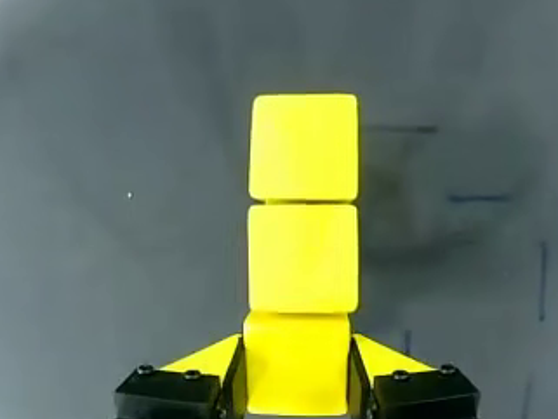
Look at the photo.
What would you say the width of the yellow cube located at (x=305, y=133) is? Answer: 3 cm.
